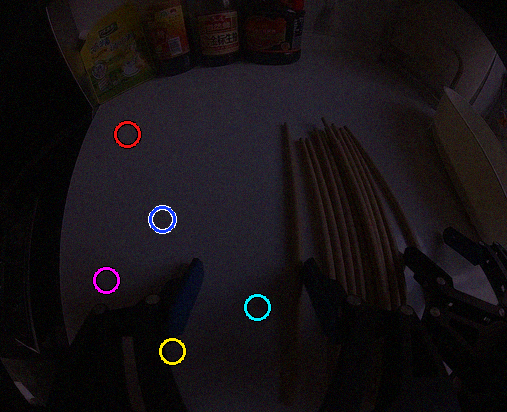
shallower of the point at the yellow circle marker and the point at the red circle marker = The point at the yellow circle marker.
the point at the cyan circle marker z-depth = 4 inches.
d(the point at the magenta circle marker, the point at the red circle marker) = 7 inches.
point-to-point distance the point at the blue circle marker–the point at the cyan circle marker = 4 inches.
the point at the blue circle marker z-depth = 5 inches.
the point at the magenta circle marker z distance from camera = 5 inches.
